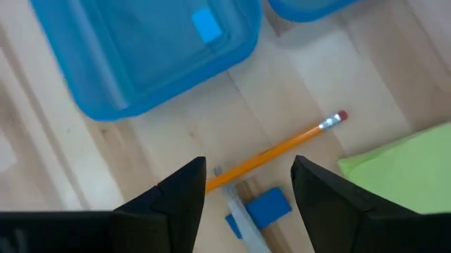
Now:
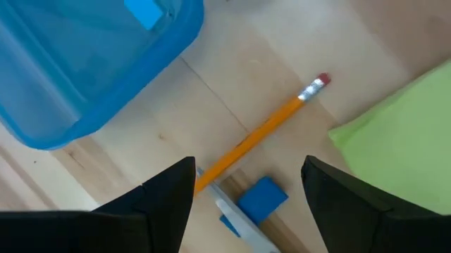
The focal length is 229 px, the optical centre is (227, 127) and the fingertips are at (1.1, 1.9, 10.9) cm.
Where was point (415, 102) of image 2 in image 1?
[412, 151]
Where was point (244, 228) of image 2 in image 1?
[247, 231]
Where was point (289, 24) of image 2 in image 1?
[323, 65]
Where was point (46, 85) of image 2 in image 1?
[103, 67]
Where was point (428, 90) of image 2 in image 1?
[424, 143]
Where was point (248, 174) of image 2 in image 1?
[261, 183]
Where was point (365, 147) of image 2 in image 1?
[367, 178]
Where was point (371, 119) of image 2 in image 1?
[375, 156]
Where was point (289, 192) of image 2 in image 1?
[293, 206]
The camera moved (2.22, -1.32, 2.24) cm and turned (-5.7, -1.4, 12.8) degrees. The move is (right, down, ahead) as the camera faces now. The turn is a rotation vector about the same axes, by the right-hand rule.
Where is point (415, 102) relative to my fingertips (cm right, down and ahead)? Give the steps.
Match in image 1: (412, 151)
Lens distortion: small
Corrected for the turn = (412, 151) rotated by (5.7, 1.4, -12.8) degrees = (420, 85)
Parallax in y = 85 - 102 = -17 px
Pixels from centre = 85 - 127 = -42 px
Depth = (focal length * move down - pixels from centre * move ahead) / parallax = (229 * (-1.32) - (-42) * 2.24) / (-17) = (-302.28 - (-94.08)) / (-17) = -208.2 / (-17) = 12.2 cm
Right of the camera ~ 10.2 cm
Down from the camera ~ -1.3 cm
Offset = (right, down, depth) - fingertips = (10.2, -1.3, 12.2) - (1.1, 1.9, 10.9) = (9.1, -3.2, 1.3) cm
Is that point where the fingertips would close? no
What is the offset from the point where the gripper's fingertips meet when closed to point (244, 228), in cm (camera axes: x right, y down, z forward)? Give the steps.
Match in image 1: (247, 231)
Lens distortion: small
Corrected for the turn = (247, 231) rotated by (5.7, 1.4, -12.8) degrees = (271, 198)
Parallax in y = 198 - 228 = -30 px
Pixels from centre = 198 - 127 = 71 px
Depth = (focal length * move down - pixels from centre * move ahead) / parallax = (229 * (-1.32) - 71 * 2.24) / (-30) = (-302.28 - 159.04) / (-30) = -461.32 / (-30) = 15.4 cm
Right of the camera = (x - centre x) * depth / focal length = (244 - 227) * 15.4 / 229 = 1.1 cm
Down from the camera = (y - centre y) * depth / focal length = (228 - 127) * 15.4 / 229 = 6.8 cm
Offset = (right, down, depth) - fingertips = (1.1, 6.8, 15.4) - (1.1, 1.9, 10.9) = (0.0, 4.9, 4.5) cm
Is that point where the fingertips would close? no
